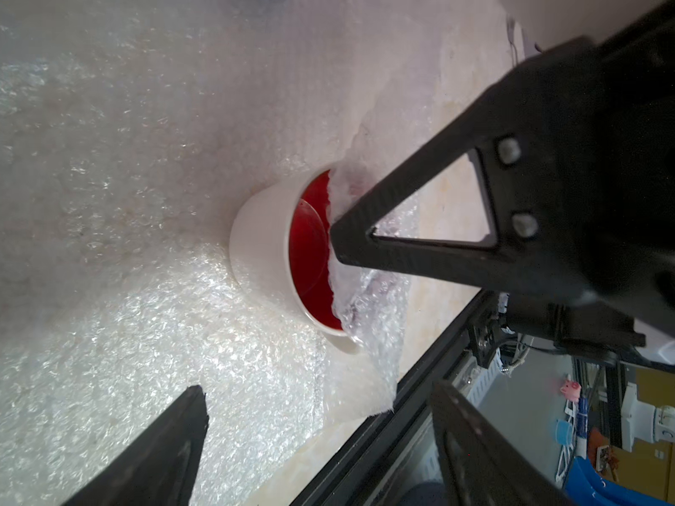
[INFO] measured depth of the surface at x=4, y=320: 4.6 inches
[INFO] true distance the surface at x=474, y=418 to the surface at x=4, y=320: 7.6 inches
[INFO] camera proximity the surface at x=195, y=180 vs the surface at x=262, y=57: the surface at x=195, y=180
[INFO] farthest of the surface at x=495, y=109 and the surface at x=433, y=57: the surface at x=433, y=57
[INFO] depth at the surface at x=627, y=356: 12.7 inches
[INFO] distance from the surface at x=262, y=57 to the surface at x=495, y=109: 7.0 inches
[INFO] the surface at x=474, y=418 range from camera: 3.2 inches
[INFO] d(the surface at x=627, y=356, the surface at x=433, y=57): 14.5 inches
